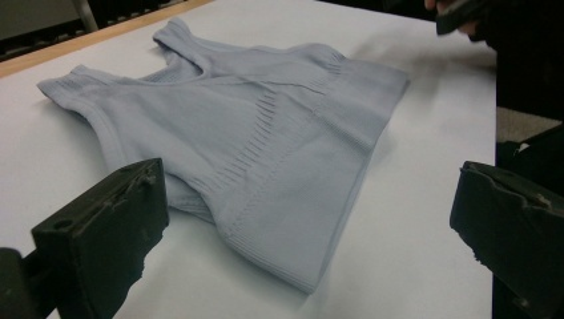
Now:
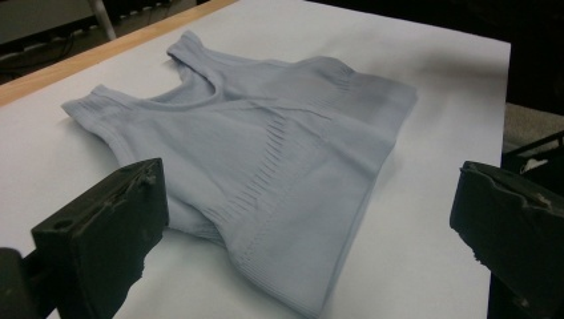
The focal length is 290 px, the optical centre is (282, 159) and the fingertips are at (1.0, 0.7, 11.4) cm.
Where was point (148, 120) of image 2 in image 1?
[130, 94]
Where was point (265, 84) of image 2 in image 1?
[254, 67]
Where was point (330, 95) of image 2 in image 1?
[321, 77]
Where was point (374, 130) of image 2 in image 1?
[368, 107]
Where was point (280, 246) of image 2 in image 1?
[271, 217]
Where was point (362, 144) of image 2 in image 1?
[356, 119]
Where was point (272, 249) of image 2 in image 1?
[263, 220]
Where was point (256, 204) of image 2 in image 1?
[245, 175]
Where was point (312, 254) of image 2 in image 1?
[306, 227]
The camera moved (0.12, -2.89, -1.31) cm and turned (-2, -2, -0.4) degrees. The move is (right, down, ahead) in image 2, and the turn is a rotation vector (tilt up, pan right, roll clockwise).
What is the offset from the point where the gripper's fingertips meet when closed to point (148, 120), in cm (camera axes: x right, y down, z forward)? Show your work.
Match in image 1: (130, 94)
Lens distortion: small
Corrected for the turn = (130, 94) rotated by (2, 2, 0.4) degrees = (142, 83)
Shift in y = 83 - 120 = -37 px
Pixels from centre = 83 - 159 = -76 px
Depth = (focal length * move down - pixels from centre * move ahead) / shift = (290 * (-2.89) - (-76) * (-1.31)) / (-37) = (-838.1 - 99.56) / (-37) = -937.66 / (-37) = 25.3 cm
Right of the camera = (x - centre x) * depth / focal length = (148 - 282) * 25.3 / 290 = -11.7 cm
Down from the camera = (y - centre y) * depth / focal length = (120 - 159) * 25.3 / 290 = -3.4 cm
From the fingertips = (right, down, depth) - fingertips = (-11.7, -3.4, 25.3) - (1.0, 0.7, 11.4) = (-12.7, -4.1, 13.9) cm
Between the fingers? no
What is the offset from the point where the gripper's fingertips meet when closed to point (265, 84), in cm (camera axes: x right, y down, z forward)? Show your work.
Match in image 1: (254, 67)
Lens distortion: small
Corrected for the turn = (254, 67) rotated by (2, 2, 0.4) degrees = (265, 56)
Shift in y = 56 - 84 = -28 px
Pixels from centre = 56 - 159 = -103 px
Depth = (focal length * move down - pixels from centre * move ahead) / shift = (290 * (-2.89) - (-103) * (-1.31)) / (-28) = (-838.1 - 134.93) / (-28) = -973.03 / (-28) = 34.8 cm
Right of the camera = (x - centre x) * depth / focal length = (265 - 282) * 34.8 / 290 = -2.0 cm
Down from the camera = (y - centre y) * depth / focal length = (84 - 159) * 34.8 / 290 = -9.0 cm
From the fingertips = (right, down, depth) - fingertips = (-2.0, -9.0, 34.8) - (1.0, 0.7, 11.4) = (-3.0, -9.7, 23.4) cm
Between the fingers? no
